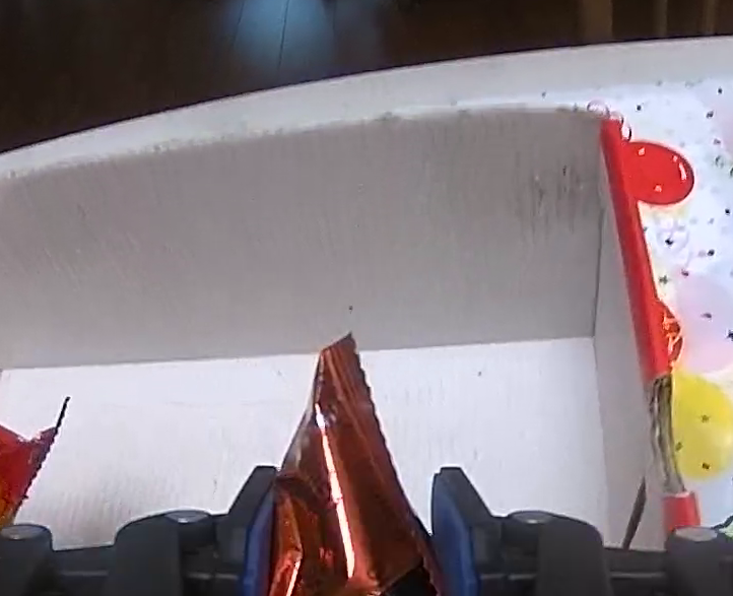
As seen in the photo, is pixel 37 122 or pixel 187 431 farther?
pixel 37 122

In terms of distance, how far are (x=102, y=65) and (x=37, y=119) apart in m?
0.266

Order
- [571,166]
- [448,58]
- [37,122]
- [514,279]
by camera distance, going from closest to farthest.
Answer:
1. [571,166]
2. [514,279]
3. [448,58]
4. [37,122]

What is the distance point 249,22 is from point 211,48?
5.75 inches

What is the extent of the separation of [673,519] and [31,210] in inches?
9.19

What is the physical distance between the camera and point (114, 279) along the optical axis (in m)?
0.284

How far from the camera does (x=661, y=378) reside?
0.157 meters

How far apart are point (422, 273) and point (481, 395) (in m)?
0.052

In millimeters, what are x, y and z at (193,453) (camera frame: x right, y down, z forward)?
(-68, 61, 287)

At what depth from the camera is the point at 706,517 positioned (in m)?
0.231

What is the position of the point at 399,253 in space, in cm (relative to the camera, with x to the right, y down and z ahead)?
(1.1, -1.6, 26.4)

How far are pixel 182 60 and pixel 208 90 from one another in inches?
8.43

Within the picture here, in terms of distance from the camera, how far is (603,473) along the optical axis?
0.829 feet

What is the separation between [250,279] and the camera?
27.9cm

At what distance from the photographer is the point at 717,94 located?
1.211 ft

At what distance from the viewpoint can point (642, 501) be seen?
18.3 cm

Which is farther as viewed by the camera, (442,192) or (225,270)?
(225,270)

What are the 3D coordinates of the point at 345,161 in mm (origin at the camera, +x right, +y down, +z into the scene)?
(-7, -43, 237)

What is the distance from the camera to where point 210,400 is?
0.302m

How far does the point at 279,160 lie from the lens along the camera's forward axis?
0.239 metres

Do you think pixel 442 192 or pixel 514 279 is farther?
pixel 514 279

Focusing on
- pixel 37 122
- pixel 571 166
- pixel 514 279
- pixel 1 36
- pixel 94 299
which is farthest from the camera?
pixel 1 36

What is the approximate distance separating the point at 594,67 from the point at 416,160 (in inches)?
8.70
